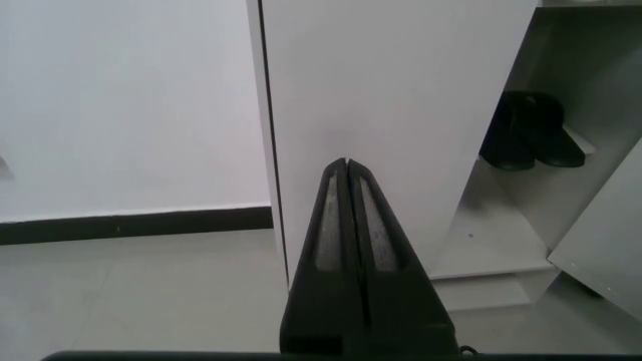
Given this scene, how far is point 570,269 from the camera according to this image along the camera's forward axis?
579 millimetres

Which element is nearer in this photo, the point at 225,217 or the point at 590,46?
the point at 590,46

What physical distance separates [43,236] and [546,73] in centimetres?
118.3

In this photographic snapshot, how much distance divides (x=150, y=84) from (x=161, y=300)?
0.454 m

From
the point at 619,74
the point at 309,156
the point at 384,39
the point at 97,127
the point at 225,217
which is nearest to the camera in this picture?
the point at 384,39

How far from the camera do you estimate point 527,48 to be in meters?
0.618

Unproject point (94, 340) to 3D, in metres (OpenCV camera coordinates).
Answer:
(-0.451, 0.311, 0.654)

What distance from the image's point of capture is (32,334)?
0.665 m

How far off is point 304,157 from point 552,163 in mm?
375

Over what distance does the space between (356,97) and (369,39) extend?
0.188ft

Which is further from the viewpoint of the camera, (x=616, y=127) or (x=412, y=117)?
(x=616, y=127)

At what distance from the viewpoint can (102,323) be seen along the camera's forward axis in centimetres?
67.9

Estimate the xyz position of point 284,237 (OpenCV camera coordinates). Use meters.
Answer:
(-0.049, 0.072, 0.458)

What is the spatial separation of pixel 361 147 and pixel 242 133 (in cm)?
37.9

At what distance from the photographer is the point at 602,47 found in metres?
0.502

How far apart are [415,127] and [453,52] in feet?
0.282

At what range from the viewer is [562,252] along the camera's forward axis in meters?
0.582

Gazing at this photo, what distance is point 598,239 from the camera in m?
0.525

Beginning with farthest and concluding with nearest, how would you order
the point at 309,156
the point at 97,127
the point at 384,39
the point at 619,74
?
the point at 97,127 → the point at 619,74 → the point at 309,156 → the point at 384,39

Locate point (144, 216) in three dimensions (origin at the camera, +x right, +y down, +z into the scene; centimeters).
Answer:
(-42.6, 7.4, 79.9)

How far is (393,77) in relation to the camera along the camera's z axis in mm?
326

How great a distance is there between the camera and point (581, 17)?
0.538 meters

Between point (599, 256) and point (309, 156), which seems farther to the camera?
point (599, 256)
